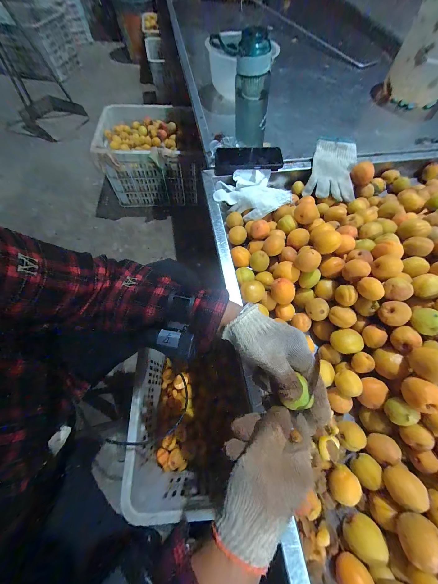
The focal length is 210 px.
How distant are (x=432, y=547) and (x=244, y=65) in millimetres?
812

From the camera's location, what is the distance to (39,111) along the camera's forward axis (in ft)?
4.958

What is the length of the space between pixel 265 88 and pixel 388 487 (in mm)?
772

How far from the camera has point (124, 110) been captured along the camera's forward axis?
102.9 centimetres

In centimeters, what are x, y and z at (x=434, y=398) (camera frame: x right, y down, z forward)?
(27.7, 13.6, 26.4)

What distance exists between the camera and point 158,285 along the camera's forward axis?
283 mm

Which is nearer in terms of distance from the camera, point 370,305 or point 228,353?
point 370,305

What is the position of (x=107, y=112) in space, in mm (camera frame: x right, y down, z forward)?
(-560, -898, 1032)

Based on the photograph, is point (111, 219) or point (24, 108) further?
point (24, 108)

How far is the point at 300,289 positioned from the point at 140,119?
4.099 ft

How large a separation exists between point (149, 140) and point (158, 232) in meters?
0.441

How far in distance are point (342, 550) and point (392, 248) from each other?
0.442m

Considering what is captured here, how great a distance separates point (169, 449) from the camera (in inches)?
22.51

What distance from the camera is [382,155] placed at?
57.3 centimetres

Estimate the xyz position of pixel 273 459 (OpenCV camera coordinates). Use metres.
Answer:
(0.049, 0.152, 0.187)

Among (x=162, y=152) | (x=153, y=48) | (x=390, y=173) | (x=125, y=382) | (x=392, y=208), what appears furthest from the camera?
(x=153, y=48)

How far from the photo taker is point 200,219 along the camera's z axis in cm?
111.3

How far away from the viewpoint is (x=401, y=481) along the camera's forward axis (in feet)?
0.898

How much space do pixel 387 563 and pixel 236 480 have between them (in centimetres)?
26.1

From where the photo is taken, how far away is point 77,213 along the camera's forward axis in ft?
3.816

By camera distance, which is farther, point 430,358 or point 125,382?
point 125,382

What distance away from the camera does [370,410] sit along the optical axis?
0.336 metres

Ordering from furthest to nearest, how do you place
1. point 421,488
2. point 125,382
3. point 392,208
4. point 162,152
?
point 162,152, point 125,382, point 392,208, point 421,488
